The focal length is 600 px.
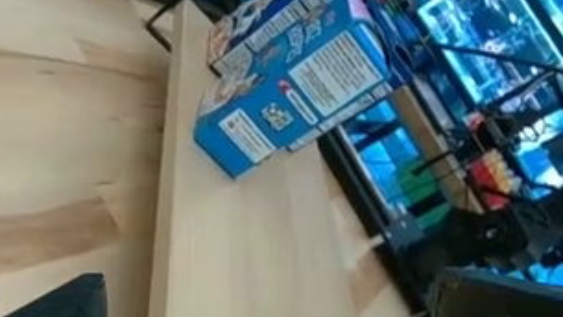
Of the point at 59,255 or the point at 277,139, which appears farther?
the point at 277,139

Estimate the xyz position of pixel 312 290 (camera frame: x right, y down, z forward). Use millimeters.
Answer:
(21, 92, 416)

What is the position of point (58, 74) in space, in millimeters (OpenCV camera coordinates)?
(-150, -57, 392)

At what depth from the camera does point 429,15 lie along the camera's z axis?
3.919m

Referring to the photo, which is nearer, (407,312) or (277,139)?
(277,139)

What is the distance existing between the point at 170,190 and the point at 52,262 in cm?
7.6

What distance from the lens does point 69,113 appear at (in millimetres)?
379

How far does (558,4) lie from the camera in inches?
150.09

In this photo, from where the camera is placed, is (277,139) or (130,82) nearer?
(277,139)

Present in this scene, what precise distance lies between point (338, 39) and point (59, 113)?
0.177 meters

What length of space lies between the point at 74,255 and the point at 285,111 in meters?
0.155

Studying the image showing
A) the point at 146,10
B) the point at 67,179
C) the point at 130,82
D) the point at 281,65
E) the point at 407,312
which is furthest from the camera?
the point at 407,312

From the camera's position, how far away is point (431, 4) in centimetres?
391.5

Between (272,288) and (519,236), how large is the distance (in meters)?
0.437

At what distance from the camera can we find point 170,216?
0.315 metres

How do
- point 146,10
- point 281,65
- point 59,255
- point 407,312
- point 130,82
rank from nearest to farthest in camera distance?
point 59,255, point 281,65, point 130,82, point 146,10, point 407,312

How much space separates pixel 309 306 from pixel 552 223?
41.9cm

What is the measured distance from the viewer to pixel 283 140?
1.272ft

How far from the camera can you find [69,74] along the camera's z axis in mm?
403

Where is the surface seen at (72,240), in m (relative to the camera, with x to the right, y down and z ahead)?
(-0.115, 0.045, 0.318)

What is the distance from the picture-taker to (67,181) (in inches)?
13.38

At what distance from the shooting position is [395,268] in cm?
78.9

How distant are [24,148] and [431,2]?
3.864m
